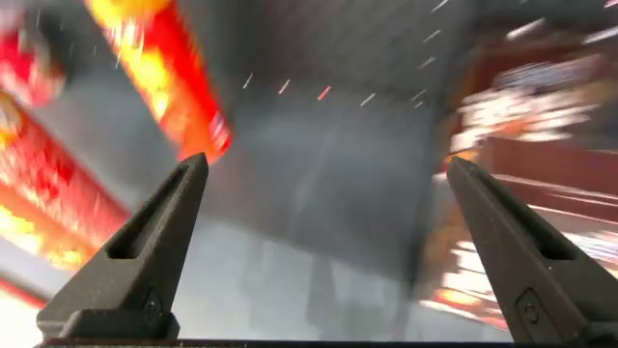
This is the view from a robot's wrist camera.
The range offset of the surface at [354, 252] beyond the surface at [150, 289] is 21.6 cm.
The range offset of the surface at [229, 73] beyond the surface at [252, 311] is 17.9 cm.
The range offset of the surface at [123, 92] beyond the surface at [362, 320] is 23.7 cm.
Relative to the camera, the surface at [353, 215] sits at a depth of 31.8 cm.
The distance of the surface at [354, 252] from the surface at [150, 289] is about 23.4 cm.
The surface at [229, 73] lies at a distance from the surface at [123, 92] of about 18.2 cm.
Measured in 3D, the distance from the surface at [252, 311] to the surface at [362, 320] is 9.0 cm.
